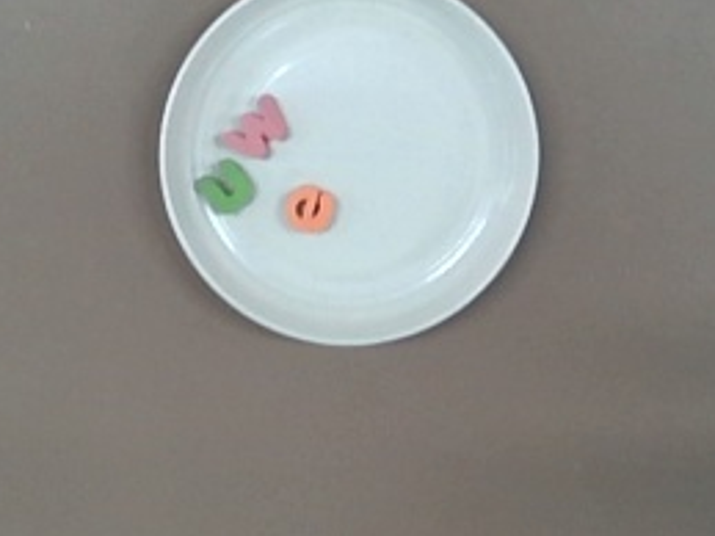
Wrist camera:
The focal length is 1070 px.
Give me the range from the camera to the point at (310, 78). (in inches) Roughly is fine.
22 in
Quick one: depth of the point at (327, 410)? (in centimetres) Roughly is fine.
61 cm
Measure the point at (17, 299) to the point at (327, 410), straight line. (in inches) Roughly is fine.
7 in
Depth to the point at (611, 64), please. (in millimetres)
575 mm
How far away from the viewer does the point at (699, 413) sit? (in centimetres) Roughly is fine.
61 cm
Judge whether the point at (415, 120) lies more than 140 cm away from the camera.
no
